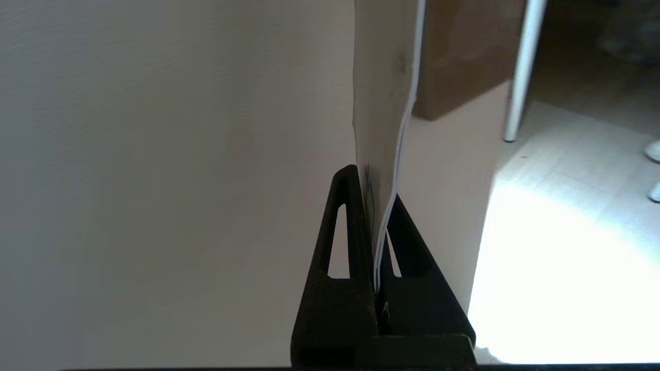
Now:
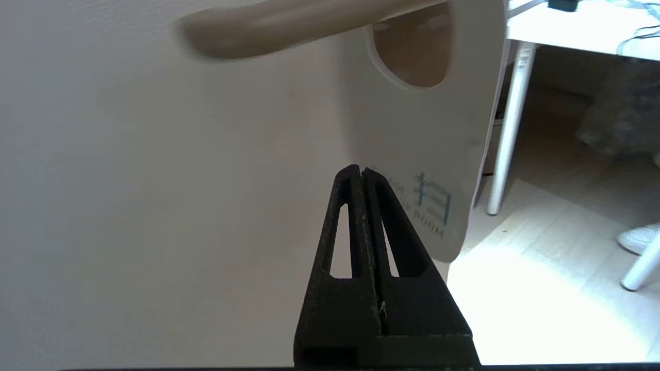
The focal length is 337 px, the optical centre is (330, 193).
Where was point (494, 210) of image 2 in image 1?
[511, 136]
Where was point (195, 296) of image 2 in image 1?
[232, 263]
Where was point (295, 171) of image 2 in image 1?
[329, 110]
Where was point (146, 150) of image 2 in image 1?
[152, 102]
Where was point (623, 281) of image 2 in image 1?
[650, 194]
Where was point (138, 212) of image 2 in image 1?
[157, 179]
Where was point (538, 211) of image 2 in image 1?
[558, 131]
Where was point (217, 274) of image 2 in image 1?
[254, 238]
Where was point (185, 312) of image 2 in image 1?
[225, 281]
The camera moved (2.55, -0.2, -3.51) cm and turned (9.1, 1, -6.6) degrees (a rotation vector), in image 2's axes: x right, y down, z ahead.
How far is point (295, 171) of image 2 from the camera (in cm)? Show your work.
Match in image 1: (329, 110)
Lens distortion: small
Without the rotation = (329, 110) rotated by (-9.1, -1, 6.6) degrees = (329, 165)
Parallax in x = 329 − 295 = 34 px
Pixels from centre = 329 − 330 = -1 px
Depth = (focal length × move right − pixels from centre × move ahead) ÷ parallax = (337 × 2.55 − (-1) × (-3.51)) ÷ 34 = (859.35 − 3.51) ÷ 34 = 855.84 ÷ 34 = 25.2 cm
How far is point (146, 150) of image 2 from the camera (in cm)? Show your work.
Match in image 1: (152, 102)
Lens distortion: small
Without the rotation = (152, 102) rotated by (-9.1, -1, 6.6) degrees = (159, 137)
Parallax in x = 159 − 146 = 13 px
Pixels from centre = 159 − 330 = -171 px
Depth = (focal length × move right − pixels from centre × move ahead) ÷ parallax = (337 × 2.55 − (-171) × (-3.51)) ÷ 13 = (859.35 − 600.21) ÷ 13 = 259.14 ÷ 13 = 19.9 cm
